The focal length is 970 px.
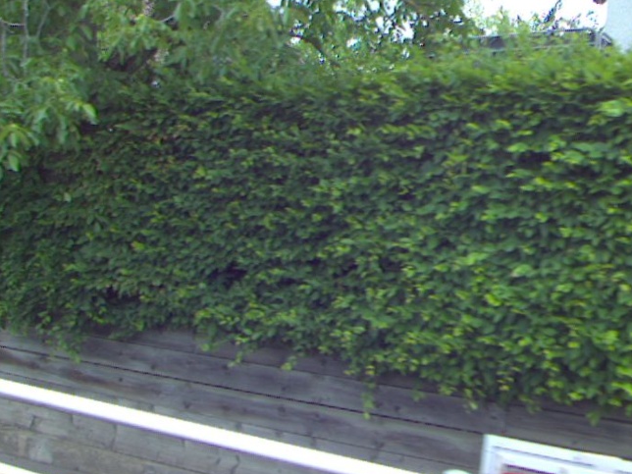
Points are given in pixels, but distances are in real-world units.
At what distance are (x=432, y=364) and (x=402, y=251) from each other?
0.61m

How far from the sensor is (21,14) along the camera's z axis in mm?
5896

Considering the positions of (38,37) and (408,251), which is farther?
(38,37)

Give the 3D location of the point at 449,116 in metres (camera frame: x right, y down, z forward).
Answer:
(0.71, -0.61, 5.15)

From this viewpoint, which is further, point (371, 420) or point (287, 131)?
point (287, 131)

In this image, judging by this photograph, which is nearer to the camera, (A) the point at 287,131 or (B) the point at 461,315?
(B) the point at 461,315

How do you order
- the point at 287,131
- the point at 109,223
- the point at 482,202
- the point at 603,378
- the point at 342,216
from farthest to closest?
the point at 109,223 > the point at 287,131 > the point at 342,216 > the point at 482,202 > the point at 603,378

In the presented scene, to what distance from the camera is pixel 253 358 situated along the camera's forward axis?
6053mm

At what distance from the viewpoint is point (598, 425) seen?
4.81 metres

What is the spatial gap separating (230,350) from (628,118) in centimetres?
285

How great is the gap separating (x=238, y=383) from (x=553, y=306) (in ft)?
7.29

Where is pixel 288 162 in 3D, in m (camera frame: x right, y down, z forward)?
(-0.16, -0.40, 5.61)

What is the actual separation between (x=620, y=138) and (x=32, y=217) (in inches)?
154

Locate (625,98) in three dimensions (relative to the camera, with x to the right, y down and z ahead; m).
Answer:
(1.51, -0.65, 4.73)

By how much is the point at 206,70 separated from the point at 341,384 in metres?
1.95

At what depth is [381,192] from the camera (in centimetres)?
538

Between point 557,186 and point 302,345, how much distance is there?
175 cm

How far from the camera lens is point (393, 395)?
5576 millimetres

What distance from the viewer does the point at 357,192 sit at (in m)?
5.38

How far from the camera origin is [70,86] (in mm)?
5103

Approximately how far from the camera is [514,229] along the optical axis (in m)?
5.00

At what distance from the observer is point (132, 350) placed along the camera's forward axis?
21.7ft

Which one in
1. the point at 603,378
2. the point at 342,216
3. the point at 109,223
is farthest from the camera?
the point at 109,223
